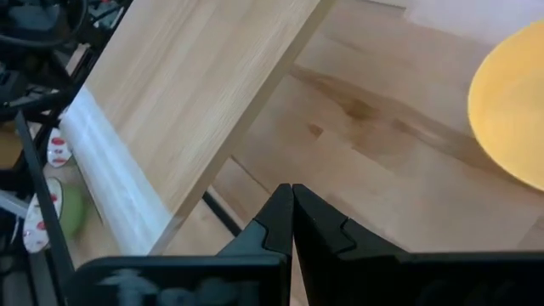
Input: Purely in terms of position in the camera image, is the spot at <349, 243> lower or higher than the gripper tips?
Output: Lower
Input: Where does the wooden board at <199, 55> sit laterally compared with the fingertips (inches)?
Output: Left: 2.3 in
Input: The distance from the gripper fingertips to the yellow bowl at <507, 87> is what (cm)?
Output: About 19.7 cm
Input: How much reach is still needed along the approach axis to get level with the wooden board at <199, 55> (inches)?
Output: About 3.9 in
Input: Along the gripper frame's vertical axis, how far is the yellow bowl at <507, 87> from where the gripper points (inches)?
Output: Up: 1.2 in
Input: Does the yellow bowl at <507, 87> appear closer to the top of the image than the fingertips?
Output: Yes
